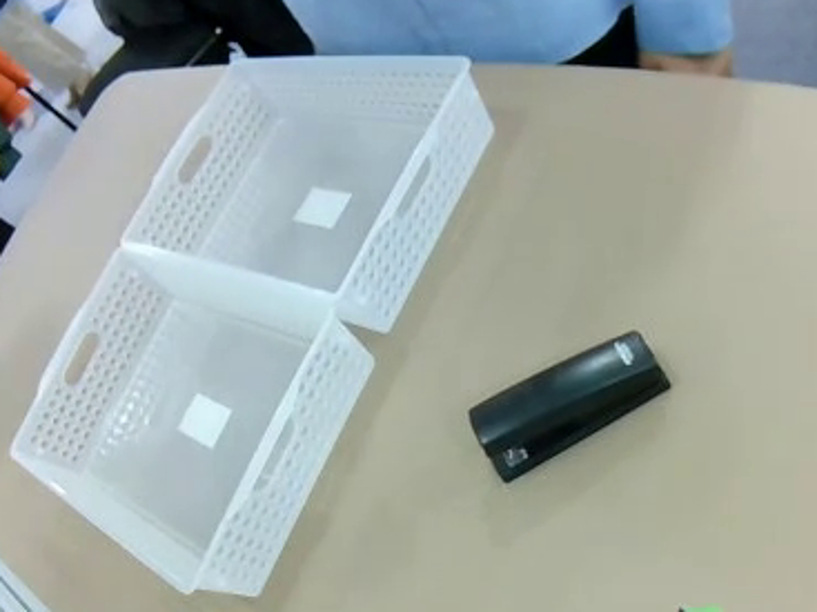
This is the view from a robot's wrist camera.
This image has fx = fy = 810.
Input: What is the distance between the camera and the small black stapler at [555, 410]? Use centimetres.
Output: In camera coordinates, the small black stapler at [555, 410] has a depth of 45.7 centimetres.
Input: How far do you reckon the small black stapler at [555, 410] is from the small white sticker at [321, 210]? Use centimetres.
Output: The segment joining the small black stapler at [555, 410] and the small white sticker at [321, 210] has a length of 32.7 centimetres.
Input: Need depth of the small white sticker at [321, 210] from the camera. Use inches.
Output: Measured from the camera, the small white sticker at [321, 210] is 26.7 inches away.
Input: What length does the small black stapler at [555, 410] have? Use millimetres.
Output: Taking its longest dimension, the small black stapler at [555, 410] measures about 111 millimetres.
